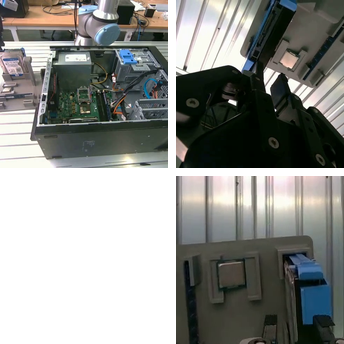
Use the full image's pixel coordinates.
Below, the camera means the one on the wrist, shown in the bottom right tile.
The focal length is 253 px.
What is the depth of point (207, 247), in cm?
32.2
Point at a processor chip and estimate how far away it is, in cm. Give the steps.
Location: (232, 275)
Opposite edges: (230, 261), (232, 287)
Apparent size = √((232 - 230)² + (287 - 261)²) = 26 px
Actual size ≈ 3.3 cm
Distance from the camera = focal length · actual size / apparent size = 253 · 3.3 / 26 = 32.1 cm
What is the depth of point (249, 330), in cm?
32.1
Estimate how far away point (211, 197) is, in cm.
33.3
